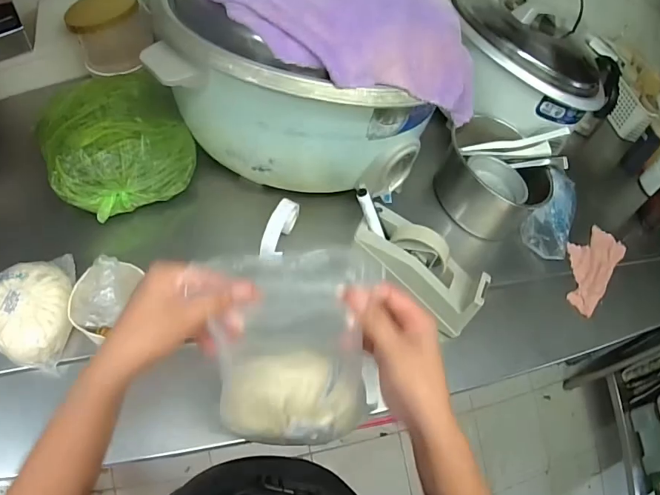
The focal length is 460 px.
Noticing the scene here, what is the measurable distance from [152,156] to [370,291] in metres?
0.398

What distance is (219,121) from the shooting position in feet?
1.912

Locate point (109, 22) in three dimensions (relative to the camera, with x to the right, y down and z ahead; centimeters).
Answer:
(-31.1, -38.1, 60.8)

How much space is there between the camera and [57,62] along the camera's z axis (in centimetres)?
72.1

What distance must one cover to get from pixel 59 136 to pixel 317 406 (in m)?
0.504

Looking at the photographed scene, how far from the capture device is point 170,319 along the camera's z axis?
329 millimetres

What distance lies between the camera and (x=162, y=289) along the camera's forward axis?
33.0 cm

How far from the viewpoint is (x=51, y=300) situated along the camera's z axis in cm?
49.7

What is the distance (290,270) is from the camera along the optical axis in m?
0.351

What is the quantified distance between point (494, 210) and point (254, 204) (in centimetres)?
40.3

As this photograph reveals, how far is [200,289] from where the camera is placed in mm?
341

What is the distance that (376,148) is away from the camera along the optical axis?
0.607m

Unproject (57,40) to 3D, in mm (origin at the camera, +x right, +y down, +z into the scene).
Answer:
(-466, -426, 694)

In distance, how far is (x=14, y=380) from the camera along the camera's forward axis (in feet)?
1.548

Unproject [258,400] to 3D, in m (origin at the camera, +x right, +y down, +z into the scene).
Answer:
(-0.062, 0.137, 0.390)

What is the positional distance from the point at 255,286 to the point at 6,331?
37.2 centimetres
